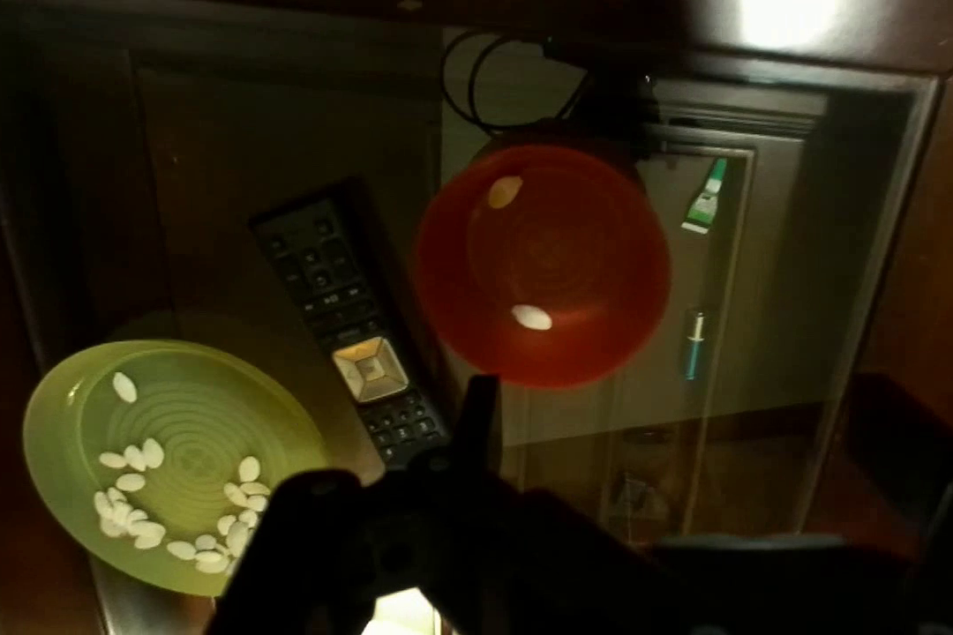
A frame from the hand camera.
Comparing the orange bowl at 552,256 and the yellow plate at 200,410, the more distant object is the yellow plate.
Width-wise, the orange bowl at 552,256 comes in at 12.0 cm.
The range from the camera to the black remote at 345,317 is 33.6 cm.
